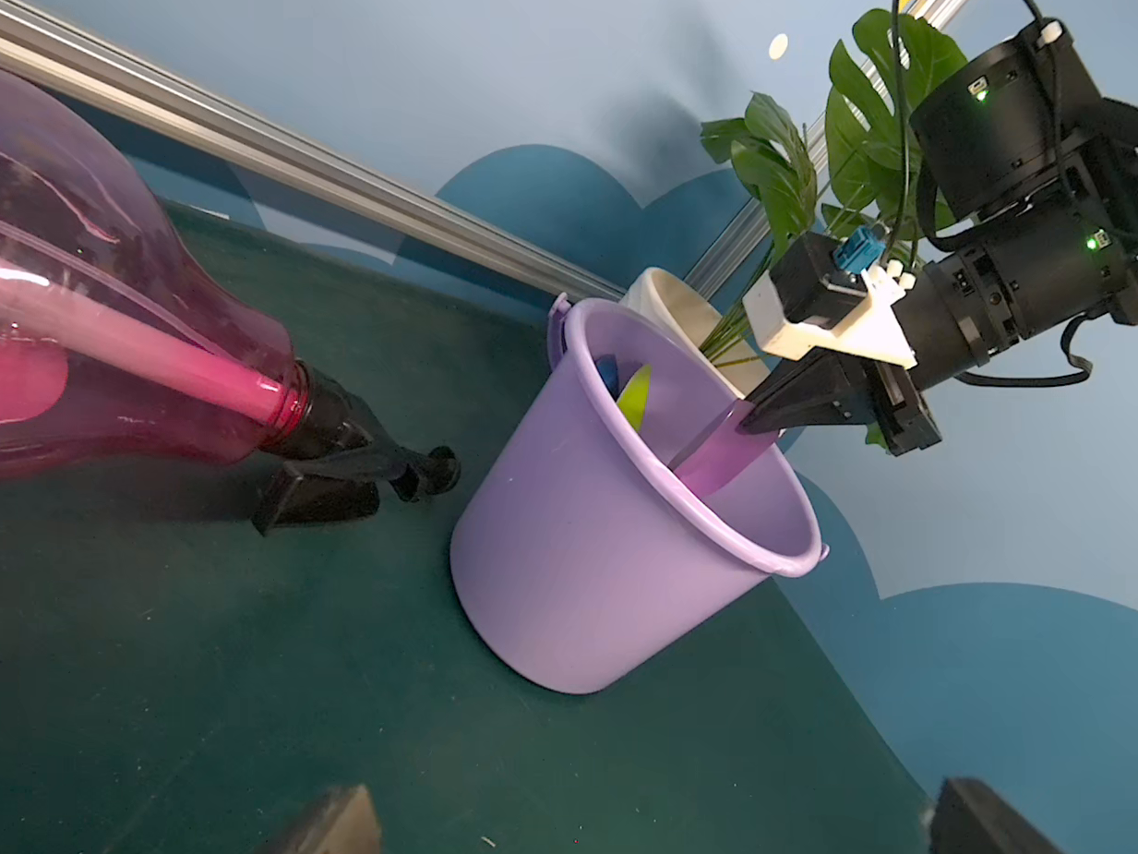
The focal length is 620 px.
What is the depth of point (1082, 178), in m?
0.285
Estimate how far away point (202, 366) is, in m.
0.270
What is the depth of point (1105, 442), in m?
0.657
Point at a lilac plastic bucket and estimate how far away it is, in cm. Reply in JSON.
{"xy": [596, 561], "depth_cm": 33.3}
